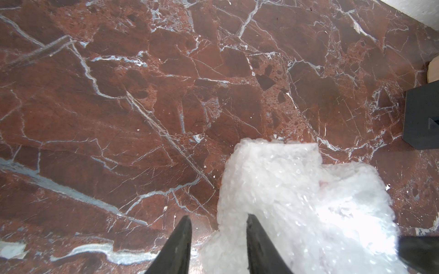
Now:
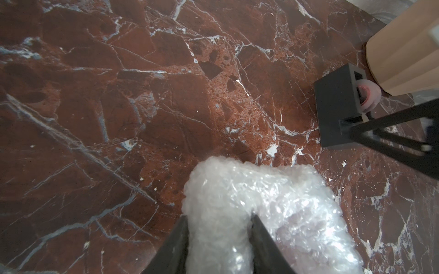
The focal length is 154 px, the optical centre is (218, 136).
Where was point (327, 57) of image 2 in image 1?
[379, 76]
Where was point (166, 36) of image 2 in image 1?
[232, 52]
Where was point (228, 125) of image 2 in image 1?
[276, 133]
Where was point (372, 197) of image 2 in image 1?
[417, 228]
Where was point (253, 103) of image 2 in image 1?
[300, 115]
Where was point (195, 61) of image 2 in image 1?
[253, 74]
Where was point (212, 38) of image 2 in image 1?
[269, 54]
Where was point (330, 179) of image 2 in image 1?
hidden
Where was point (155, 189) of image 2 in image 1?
[214, 176]
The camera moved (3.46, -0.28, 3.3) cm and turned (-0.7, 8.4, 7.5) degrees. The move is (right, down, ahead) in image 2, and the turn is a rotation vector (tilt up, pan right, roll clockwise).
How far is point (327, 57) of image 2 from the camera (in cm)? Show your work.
In image 1: (379, 76)
Lens distortion: small, but non-square pixels can throw off triangulation
Depth by eye: about 31.4 cm
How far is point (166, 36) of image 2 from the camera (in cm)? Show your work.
In image 1: (232, 52)
Lens distortion: small, but non-square pixels can throw off triangulation
Depth by eye: about 18.3 cm
